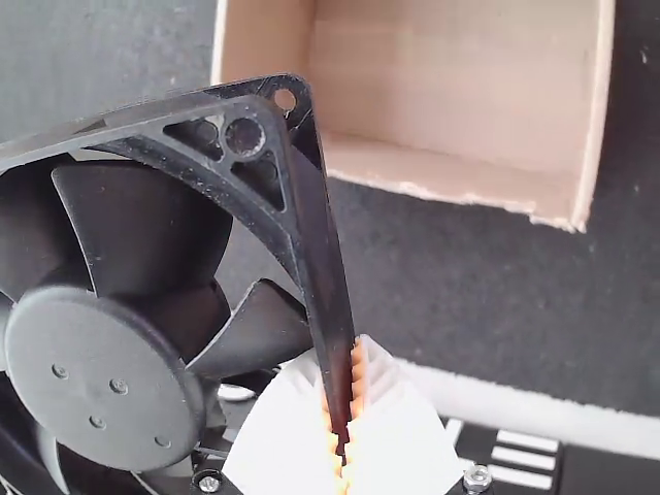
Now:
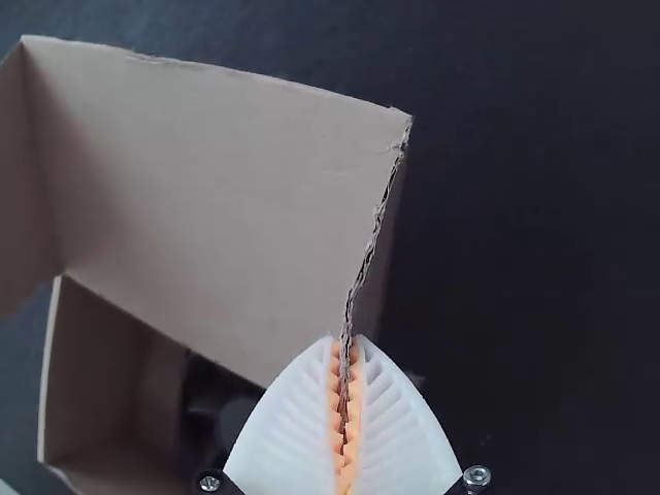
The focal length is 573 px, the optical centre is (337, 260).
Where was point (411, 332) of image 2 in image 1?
out of view
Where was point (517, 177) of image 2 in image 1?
out of view
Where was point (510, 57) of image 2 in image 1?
out of view
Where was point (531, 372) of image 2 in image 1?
out of view
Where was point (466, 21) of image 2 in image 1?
out of view
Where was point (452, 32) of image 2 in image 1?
out of view
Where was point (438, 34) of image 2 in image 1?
out of view
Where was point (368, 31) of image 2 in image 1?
out of view
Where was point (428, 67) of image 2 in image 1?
out of view
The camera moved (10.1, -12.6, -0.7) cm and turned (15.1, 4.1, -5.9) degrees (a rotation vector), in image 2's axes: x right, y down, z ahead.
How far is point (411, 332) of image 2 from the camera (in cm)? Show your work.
In image 1: out of view, so can't triangulate
Estimated depth ≈ 28.9 cm
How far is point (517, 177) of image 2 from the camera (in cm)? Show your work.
In image 1: out of view, so can't triangulate
Estimated depth ≈ 27.0 cm
